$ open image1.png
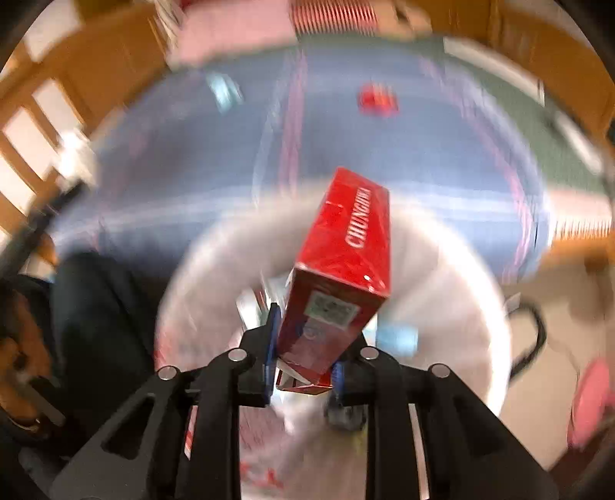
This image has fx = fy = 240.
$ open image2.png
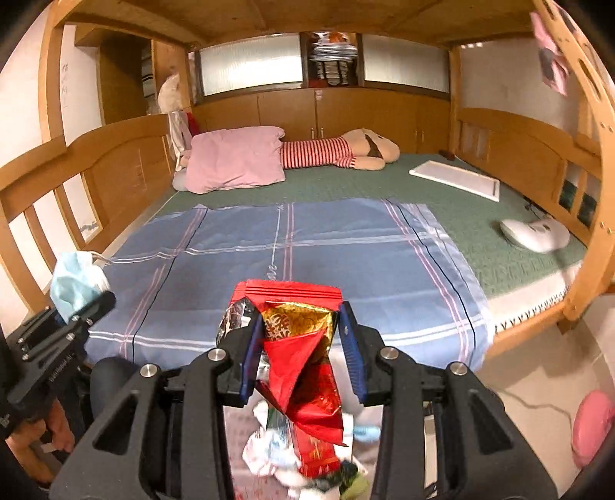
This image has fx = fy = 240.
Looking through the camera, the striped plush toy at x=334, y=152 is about 1196 mm away.
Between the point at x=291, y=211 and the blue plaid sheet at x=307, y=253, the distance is 251 mm.
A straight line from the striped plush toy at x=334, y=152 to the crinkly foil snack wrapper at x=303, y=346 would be 1239 mm long.
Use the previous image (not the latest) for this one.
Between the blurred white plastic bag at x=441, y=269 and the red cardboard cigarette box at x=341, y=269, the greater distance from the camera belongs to the blurred white plastic bag.
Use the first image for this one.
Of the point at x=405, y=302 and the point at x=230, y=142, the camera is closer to the point at x=405, y=302.
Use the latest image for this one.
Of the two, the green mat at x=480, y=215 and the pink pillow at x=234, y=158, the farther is the pink pillow.
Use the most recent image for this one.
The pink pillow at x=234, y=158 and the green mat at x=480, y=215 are 1111 mm apart.
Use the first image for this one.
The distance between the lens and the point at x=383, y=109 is 312 mm.
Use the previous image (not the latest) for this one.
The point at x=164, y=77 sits 618 mm from the camera.
